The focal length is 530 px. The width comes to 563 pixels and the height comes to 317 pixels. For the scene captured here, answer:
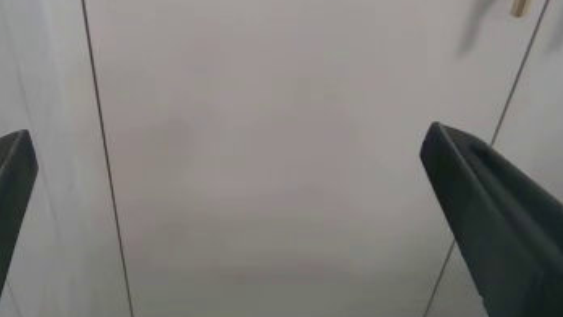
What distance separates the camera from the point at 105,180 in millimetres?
475

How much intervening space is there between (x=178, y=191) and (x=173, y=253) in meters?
0.092

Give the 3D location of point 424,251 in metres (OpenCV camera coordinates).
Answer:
(0.160, 0.107, 0.636)

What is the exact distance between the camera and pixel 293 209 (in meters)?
0.551

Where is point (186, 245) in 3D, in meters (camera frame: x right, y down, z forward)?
(-0.101, 0.092, 0.555)

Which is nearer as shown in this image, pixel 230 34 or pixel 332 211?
pixel 230 34

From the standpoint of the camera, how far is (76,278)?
1.577ft

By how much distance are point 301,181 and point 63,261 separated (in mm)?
237

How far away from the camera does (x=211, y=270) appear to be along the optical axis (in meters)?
0.591

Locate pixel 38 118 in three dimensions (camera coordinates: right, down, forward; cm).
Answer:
(-17.9, -3.0, 36.7)

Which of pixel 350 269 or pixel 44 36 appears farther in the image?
pixel 350 269

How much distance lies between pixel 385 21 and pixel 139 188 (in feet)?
0.851

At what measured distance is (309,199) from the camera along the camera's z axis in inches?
21.54

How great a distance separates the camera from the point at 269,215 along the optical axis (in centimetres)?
55.1

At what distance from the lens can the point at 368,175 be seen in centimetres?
54.1

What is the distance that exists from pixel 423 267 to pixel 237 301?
223mm

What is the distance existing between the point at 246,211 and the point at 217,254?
2.86 inches

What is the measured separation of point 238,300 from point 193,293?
5.8 cm

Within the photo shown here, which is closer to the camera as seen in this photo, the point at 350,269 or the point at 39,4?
the point at 39,4

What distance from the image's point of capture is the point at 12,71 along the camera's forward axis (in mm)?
319

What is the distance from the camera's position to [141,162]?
470 millimetres
